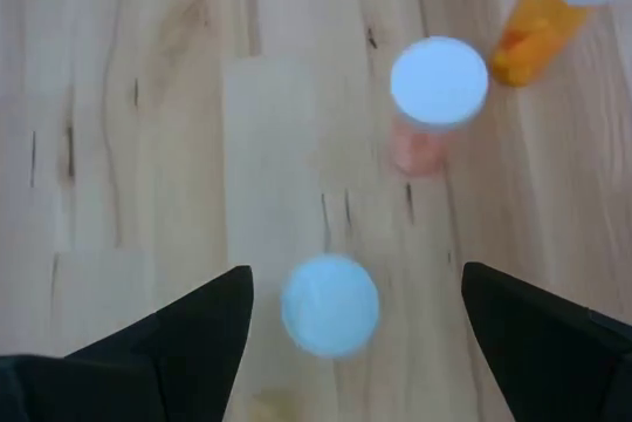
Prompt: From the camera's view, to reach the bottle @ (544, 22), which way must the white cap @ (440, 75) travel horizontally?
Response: right

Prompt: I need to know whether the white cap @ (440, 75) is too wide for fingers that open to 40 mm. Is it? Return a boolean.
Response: false

